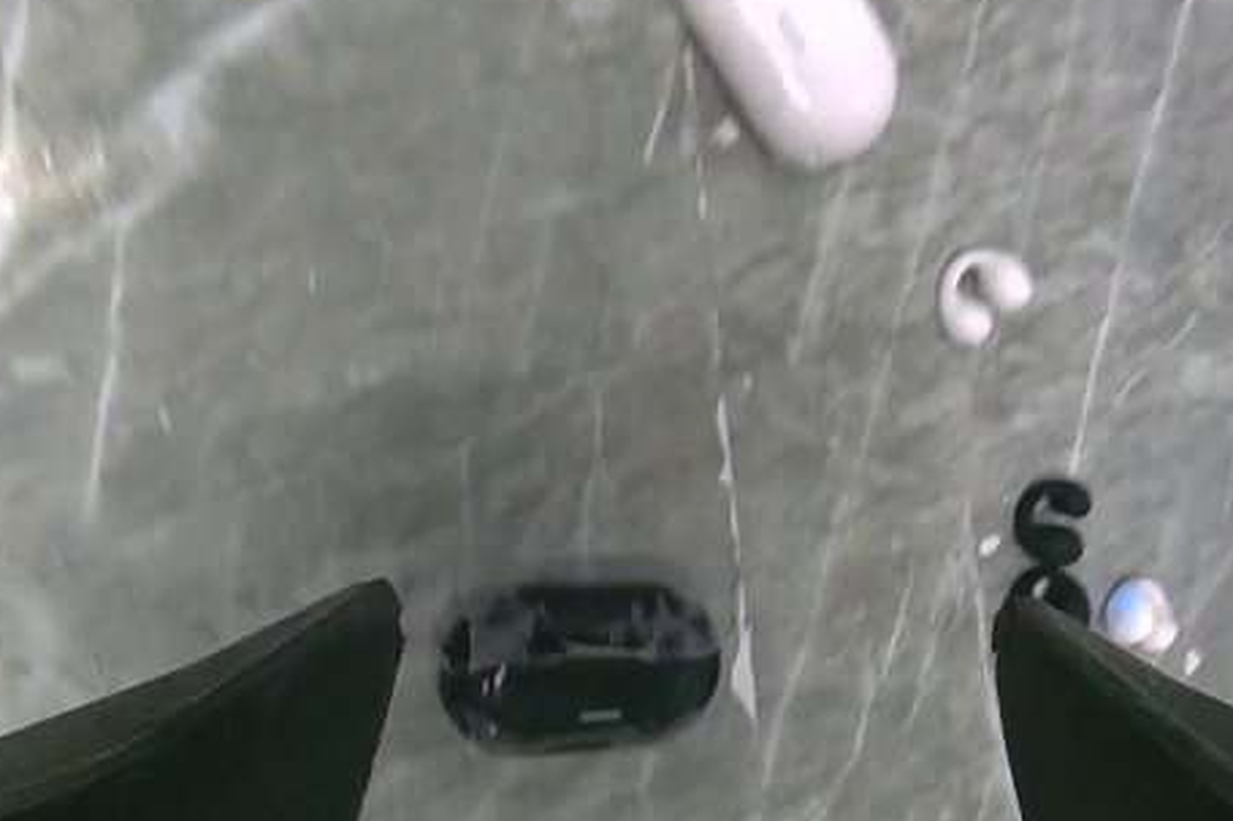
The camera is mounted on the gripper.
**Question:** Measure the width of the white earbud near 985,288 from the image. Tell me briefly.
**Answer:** 2.7 cm or so.

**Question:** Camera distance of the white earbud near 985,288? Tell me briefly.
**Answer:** That's 29.5 cm.

